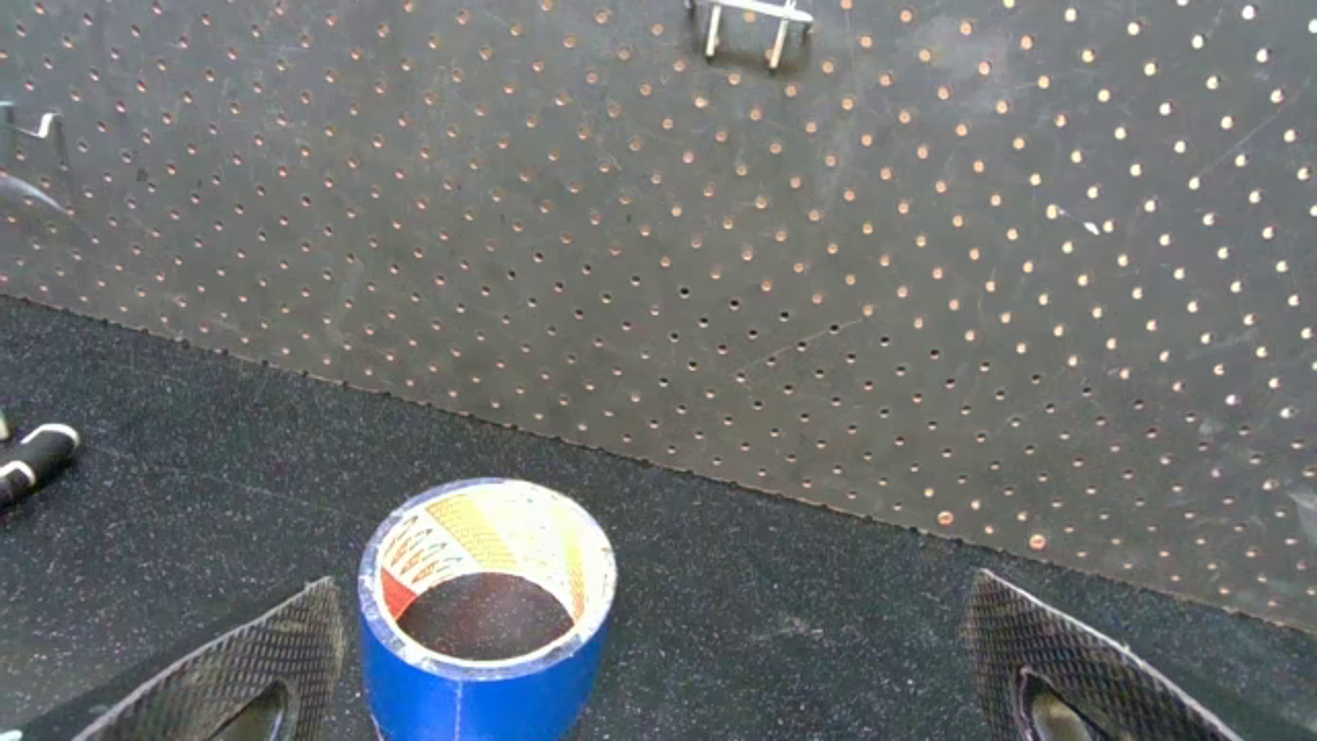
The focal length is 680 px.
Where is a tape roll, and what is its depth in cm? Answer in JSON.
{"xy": [486, 525], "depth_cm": 27.4}
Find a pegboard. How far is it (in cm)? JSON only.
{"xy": [894, 278], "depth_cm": 31.8}
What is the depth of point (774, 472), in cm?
37.2
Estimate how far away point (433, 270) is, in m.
0.36
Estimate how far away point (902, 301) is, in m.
0.32
